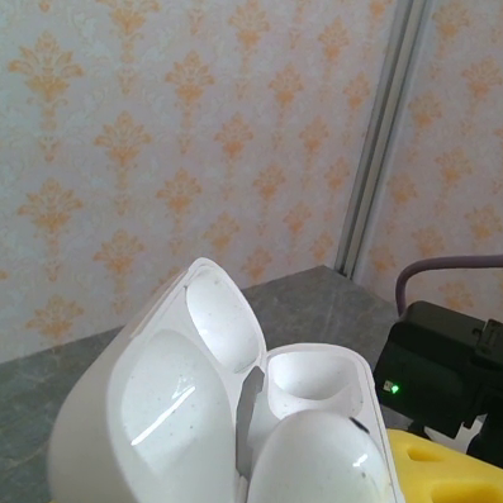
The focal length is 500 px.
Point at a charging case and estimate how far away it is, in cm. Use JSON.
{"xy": [146, 483], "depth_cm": 4.9}
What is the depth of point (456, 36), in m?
0.68
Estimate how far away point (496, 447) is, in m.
0.28
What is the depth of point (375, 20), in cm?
68.2
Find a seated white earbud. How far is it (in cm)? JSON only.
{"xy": [321, 489], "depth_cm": 5.1}
